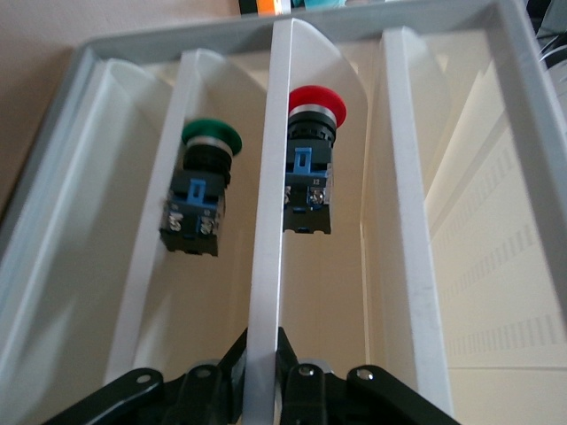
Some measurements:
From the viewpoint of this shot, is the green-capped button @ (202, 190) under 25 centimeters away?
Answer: yes
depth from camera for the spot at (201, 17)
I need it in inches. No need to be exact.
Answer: 18 inches
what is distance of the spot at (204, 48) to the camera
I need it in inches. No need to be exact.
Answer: 9 inches
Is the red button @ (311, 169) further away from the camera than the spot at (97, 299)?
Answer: no
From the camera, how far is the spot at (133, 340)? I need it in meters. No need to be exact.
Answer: 0.16 meters
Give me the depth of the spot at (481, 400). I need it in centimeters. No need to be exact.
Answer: 24 centimeters
